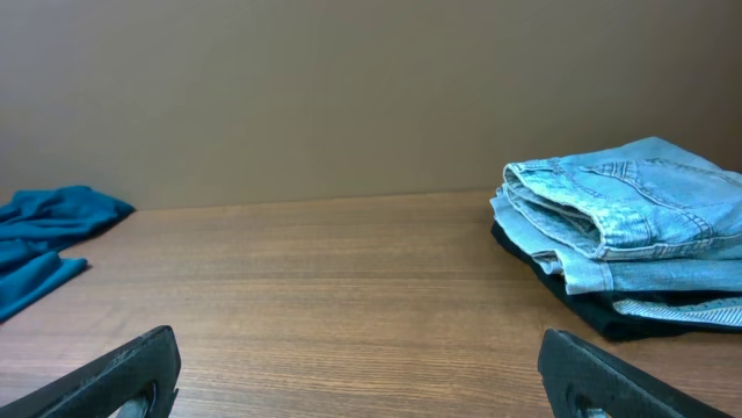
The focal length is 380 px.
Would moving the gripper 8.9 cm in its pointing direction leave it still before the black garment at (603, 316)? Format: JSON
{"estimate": true}
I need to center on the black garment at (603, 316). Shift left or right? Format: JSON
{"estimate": "right"}
